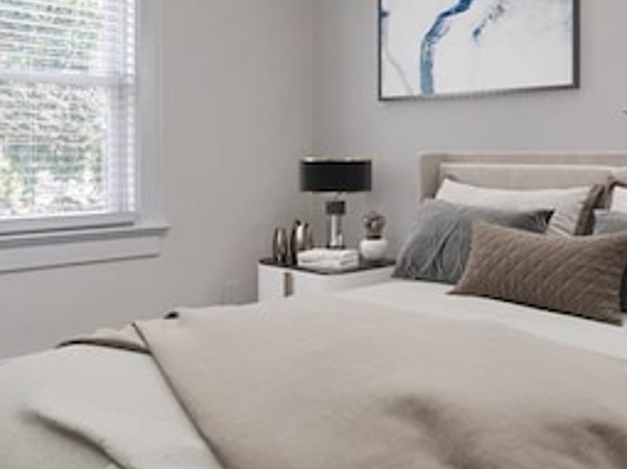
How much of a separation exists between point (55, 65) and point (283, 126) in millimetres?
1390

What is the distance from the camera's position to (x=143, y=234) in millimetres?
4090

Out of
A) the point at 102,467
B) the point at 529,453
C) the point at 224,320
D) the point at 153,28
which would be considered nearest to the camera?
the point at 529,453

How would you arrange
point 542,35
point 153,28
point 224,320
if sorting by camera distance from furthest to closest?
point 153,28 → point 542,35 → point 224,320

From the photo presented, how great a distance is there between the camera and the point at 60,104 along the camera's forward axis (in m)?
3.79

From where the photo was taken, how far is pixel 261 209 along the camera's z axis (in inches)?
180

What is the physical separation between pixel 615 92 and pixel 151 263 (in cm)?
252

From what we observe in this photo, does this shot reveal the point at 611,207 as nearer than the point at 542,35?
Yes

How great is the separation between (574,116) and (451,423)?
233cm

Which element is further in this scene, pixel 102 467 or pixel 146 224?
pixel 146 224

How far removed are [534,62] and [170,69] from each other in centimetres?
193

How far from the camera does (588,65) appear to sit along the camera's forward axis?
3226 millimetres

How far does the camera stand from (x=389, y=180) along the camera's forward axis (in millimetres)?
4289

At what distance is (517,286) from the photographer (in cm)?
255

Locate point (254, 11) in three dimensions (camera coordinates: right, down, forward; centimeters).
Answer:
(-34, -133, 439)

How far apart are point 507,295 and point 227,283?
7.17 ft

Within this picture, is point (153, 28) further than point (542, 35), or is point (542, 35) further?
point (153, 28)

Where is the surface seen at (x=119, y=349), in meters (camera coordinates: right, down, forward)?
(-0.51, 0.30, 2.16)

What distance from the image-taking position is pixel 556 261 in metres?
2.46

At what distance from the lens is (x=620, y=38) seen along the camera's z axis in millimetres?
3086

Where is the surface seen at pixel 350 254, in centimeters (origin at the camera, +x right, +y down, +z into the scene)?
(21, 9, 400)

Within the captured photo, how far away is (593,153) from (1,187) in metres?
2.70

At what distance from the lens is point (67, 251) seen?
3872 mm
